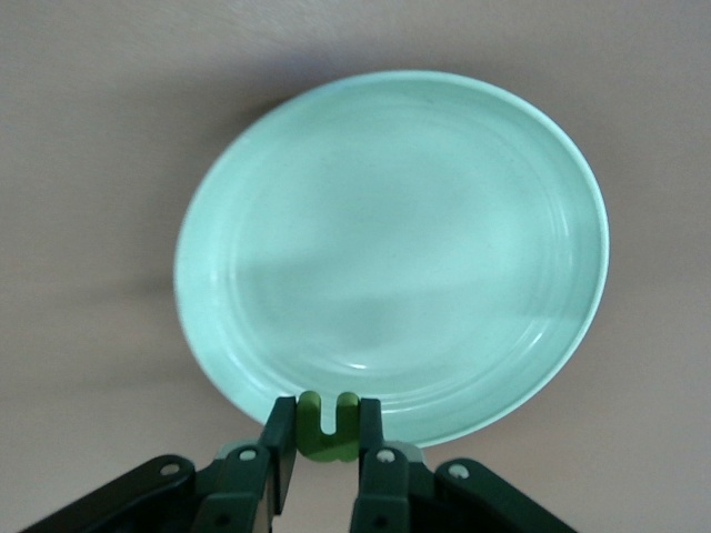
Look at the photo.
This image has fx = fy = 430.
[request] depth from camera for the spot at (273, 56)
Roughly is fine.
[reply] about 7 inches
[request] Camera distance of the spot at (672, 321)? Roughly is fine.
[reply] about 10 inches
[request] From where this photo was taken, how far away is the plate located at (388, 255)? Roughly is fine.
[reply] about 8 inches
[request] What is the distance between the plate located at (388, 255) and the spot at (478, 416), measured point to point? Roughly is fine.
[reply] about 4 inches
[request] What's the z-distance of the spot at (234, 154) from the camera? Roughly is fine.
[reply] about 6 inches
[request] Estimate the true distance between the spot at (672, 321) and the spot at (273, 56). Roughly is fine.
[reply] about 10 inches
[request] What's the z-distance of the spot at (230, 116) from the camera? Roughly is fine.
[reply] about 7 inches
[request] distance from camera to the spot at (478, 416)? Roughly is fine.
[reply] about 10 inches
